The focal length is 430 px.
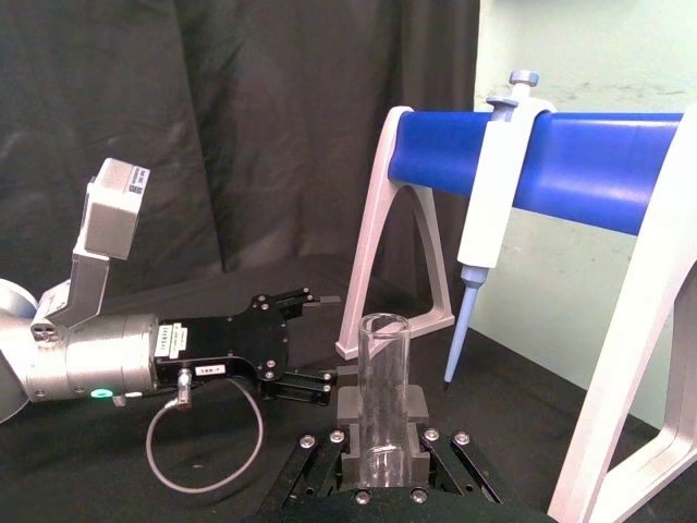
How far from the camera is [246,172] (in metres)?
0.740

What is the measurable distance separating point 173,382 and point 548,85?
0.716 metres

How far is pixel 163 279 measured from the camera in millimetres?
723

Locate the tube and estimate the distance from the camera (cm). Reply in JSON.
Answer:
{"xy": [381, 393], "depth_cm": 13.6}

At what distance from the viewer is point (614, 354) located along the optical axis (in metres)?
0.248

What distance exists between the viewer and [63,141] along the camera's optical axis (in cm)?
58.9

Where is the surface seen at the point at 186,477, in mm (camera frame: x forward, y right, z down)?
(343, -130, 174)

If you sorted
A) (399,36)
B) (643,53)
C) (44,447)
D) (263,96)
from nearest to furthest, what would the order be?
(44,447)
(643,53)
(263,96)
(399,36)

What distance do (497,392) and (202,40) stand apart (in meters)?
0.626

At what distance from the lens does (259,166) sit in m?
0.747

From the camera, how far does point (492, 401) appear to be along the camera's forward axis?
0.424 meters

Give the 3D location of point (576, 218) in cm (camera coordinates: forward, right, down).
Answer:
(27.3, 14.7, -2.8)

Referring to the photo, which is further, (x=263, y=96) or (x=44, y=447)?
(x=263, y=96)

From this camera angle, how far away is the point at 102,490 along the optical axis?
33.8cm

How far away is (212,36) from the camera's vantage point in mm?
643

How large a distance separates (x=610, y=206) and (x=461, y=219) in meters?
0.607

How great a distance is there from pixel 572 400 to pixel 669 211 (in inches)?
10.03

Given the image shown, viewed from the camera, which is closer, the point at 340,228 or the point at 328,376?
the point at 328,376
